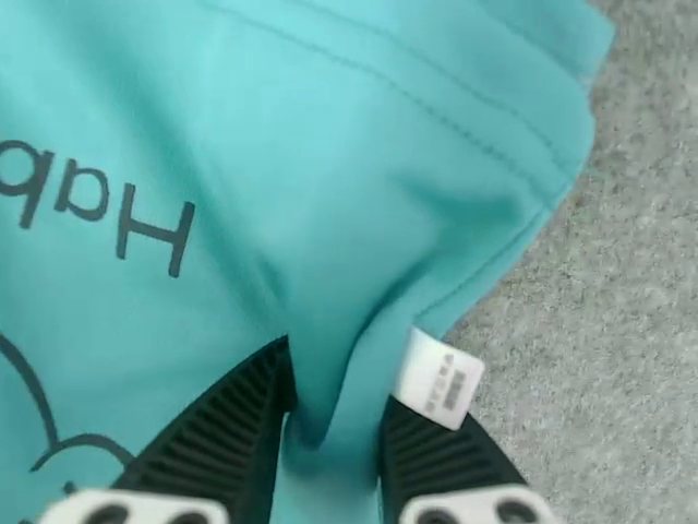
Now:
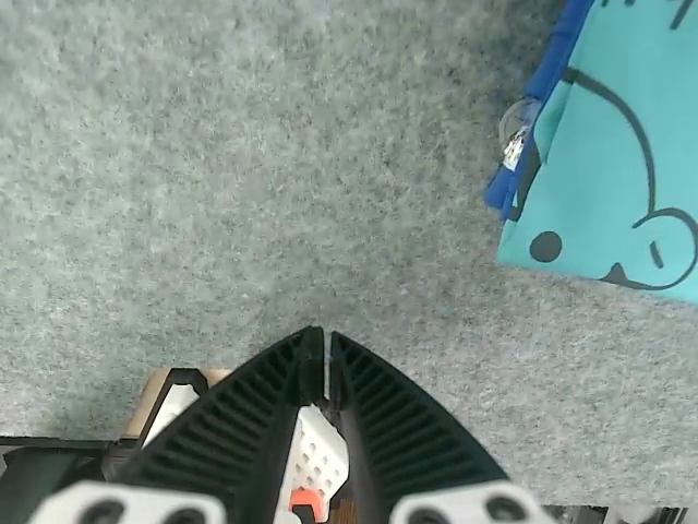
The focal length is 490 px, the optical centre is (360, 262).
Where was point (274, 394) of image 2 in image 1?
on the gripper
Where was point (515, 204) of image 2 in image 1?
out of view
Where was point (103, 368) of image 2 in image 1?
out of view
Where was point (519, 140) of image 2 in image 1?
out of view
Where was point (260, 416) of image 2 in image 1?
on the gripper
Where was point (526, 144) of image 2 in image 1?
out of view
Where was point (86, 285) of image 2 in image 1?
out of view
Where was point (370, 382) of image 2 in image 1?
on the gripper
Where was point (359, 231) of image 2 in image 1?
out of view
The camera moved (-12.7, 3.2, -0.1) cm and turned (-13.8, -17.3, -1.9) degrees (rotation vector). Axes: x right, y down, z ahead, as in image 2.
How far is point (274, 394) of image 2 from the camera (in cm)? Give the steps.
In image 1: it moves with the camera, so can't triangulate
Estimated depth ≈ 10.5 cm
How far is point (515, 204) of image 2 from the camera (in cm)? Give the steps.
In image 1: out of view, so can't triangulate
Estimated depth ≈ 16.6 cm
